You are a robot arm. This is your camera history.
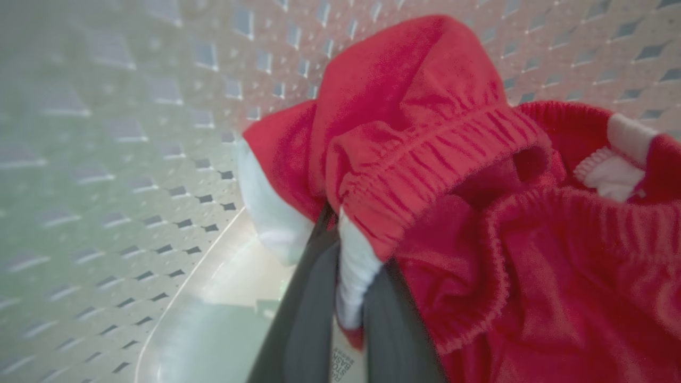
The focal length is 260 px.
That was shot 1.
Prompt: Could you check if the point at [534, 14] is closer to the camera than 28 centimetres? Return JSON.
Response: {"estimate": true}

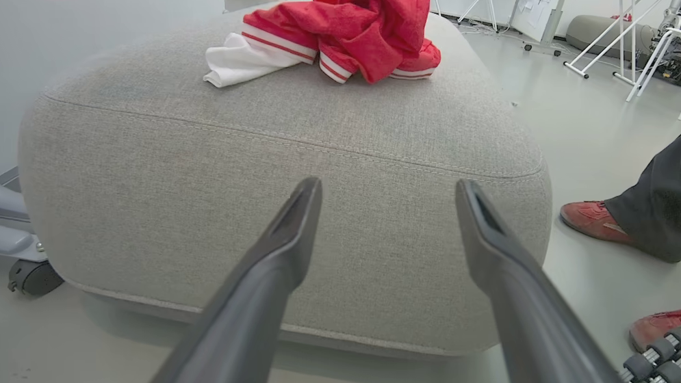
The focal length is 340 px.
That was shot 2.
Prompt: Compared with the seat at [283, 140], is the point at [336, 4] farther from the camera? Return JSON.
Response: {"estimate": true}

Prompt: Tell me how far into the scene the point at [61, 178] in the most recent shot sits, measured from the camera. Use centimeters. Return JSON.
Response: {"estimate_cm": 32.5}

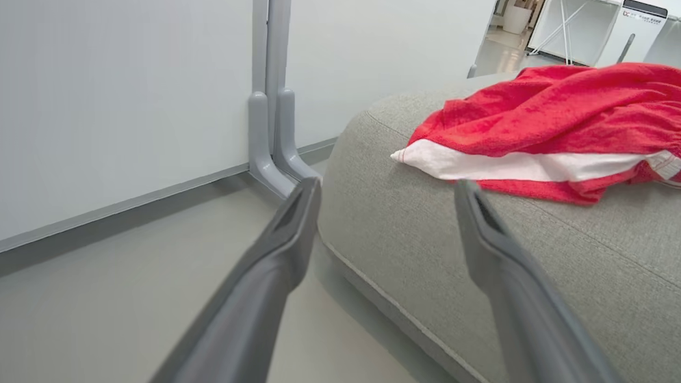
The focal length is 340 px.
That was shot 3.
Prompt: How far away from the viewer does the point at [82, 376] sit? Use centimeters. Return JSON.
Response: {"estimate_cm": 44.9}

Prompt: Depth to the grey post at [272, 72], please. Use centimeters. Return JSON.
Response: {"estimate_cm": 67.7}

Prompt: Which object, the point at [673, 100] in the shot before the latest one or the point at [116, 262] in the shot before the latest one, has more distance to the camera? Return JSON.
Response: {"estimate": "point at [673, 100] in the shot before the latest one"}

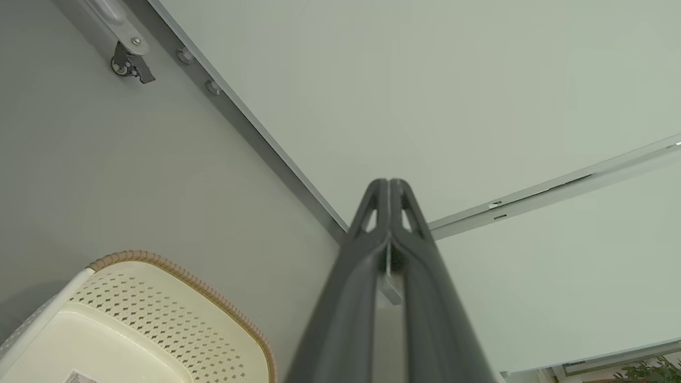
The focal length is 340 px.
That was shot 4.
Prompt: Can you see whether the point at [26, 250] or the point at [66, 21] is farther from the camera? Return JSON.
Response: {"estimate": "point at [66, 21]"}

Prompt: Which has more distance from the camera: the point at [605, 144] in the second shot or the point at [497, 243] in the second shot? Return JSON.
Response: {"estimate": "point at [605, 144] in the second shot"}

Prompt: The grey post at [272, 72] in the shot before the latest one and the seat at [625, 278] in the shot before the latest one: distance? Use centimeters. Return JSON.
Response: {"estimate_cm": 64.4}

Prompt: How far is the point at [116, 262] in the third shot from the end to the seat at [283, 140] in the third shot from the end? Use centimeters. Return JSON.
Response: {"estimate_cm": 22.1}

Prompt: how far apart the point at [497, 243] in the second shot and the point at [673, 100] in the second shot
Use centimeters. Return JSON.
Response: {"estimate_cm": 289.4}

